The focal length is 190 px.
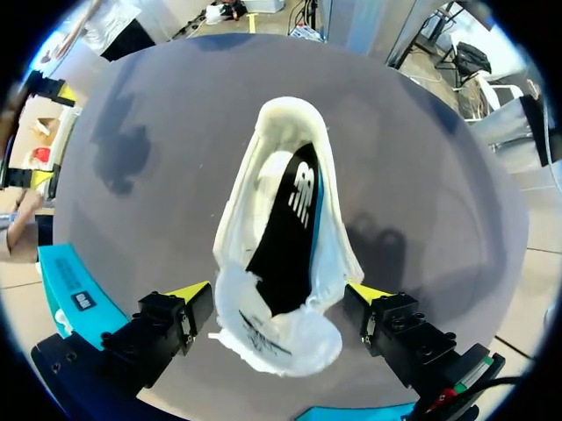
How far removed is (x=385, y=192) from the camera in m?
0.21

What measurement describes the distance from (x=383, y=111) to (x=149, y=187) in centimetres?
37.5

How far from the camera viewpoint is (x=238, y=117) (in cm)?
22.9

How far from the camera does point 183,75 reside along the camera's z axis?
24.4 cm

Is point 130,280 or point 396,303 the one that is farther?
point 130,280

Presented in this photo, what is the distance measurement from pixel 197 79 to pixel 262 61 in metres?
0.12

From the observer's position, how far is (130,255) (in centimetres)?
24.4

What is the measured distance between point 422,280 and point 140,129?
1.764 ft

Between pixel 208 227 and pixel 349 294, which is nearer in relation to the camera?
pixel 349 294

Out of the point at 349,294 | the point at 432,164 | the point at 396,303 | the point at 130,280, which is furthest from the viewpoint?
the point at 130,280

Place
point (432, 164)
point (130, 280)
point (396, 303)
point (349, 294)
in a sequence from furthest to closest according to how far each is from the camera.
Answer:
point (130, 280)
point (432, 164)
point (349, 294)
point (396, 303)

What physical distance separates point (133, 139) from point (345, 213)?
1.264 feet

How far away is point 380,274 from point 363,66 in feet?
1.08

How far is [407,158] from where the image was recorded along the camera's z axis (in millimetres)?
206

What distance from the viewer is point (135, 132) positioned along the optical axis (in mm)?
250

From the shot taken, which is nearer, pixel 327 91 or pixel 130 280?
pixel 327 91

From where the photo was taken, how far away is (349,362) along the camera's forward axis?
205mm

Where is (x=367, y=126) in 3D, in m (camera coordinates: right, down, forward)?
(0.120, -0.120, 0.213)

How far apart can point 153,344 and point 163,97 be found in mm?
377

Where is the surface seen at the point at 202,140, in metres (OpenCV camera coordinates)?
(-0.110, -0.106, 0.234)

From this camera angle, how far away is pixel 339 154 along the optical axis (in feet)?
0.71

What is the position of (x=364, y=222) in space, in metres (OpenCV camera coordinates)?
(0.105, 0.009, 0.211)

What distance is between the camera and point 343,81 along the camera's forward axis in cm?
21.6
